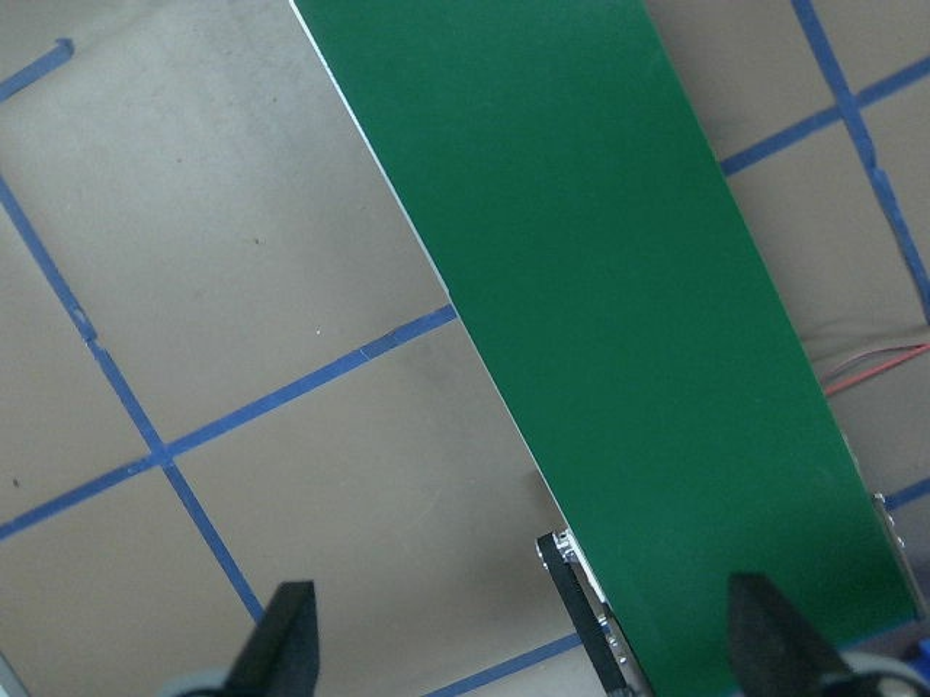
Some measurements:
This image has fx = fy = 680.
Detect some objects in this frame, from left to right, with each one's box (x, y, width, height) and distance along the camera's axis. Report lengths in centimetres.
1. green rectangular board: [296, 0, 618, 697], 33.6 cm
2. black metal bracket: [536, 533, 99, 164], 39.3 cm

